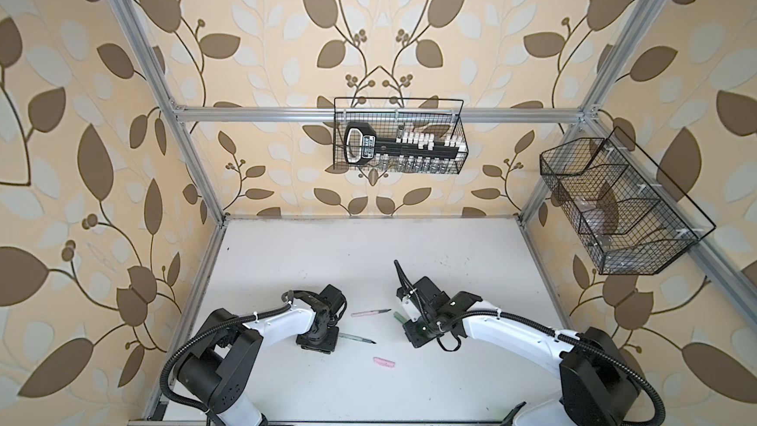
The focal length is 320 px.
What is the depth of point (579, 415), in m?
0.456
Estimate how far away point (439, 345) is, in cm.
74.6
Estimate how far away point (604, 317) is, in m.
0.878
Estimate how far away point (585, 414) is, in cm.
44.6
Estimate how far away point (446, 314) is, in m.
0.619
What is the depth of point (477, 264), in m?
1.088
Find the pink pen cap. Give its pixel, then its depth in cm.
(376, 360), 87.7 cm
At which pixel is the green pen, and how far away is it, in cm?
(355, 338), 91.3 cm
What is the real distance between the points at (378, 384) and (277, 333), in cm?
43.0
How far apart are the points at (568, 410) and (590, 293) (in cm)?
60.8
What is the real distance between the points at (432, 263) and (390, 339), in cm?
32.3
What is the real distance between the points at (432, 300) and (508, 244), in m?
0.620
